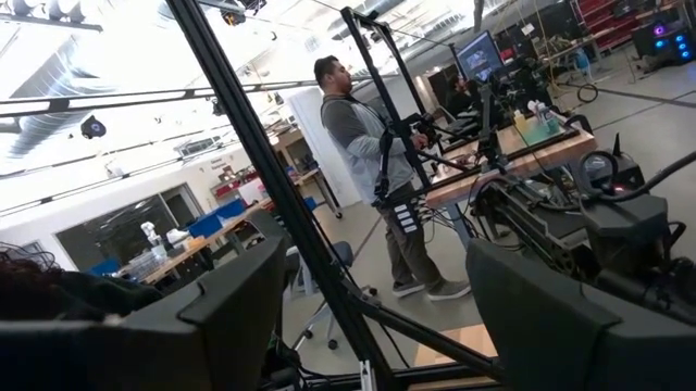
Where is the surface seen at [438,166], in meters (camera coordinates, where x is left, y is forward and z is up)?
(-0.569, 2.180, 0.162)

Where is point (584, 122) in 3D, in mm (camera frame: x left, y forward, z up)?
(-1167, 1718, 347)

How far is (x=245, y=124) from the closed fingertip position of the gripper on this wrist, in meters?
0.490

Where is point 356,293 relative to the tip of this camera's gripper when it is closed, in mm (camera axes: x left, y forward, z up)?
(-6, 481, -150)

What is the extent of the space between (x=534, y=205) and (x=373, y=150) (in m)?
1.652

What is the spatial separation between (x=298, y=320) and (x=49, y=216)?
346.1cm

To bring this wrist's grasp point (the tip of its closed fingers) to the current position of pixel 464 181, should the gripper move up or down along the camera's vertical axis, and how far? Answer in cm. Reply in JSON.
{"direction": "up", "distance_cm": 7.3}

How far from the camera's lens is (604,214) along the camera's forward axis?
1.142 feet

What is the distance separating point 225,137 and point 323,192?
1815mm

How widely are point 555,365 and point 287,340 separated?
3.212m

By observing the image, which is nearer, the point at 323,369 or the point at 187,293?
the point at 187,293

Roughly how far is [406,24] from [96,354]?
5.841m

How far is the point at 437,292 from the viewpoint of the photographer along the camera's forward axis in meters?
2.452

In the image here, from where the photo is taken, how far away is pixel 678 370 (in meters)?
0.046

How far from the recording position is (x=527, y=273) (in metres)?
0.080

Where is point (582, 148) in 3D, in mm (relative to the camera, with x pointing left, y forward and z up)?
(-1002, 1489, 190)

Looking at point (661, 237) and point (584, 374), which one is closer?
point (584, 374)

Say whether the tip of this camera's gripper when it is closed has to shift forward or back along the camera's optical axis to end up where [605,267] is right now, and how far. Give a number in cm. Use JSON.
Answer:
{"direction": "forward", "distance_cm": 26.0}

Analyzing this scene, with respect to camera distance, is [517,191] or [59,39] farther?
[59,39]

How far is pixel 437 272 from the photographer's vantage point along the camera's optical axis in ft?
8.147

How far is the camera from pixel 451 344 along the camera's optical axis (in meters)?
0.552

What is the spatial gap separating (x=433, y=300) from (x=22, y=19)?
2.995 metres

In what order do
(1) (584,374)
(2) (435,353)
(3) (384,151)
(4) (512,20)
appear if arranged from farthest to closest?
(4) (512,20)
(3) (384,151)
(2) (435,353)
(1) (584,374)

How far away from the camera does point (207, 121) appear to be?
5.496 m

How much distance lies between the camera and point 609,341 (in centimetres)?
5.6

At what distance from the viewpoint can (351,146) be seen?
7.354 ft

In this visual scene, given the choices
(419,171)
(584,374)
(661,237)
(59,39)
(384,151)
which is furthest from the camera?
(59,39)
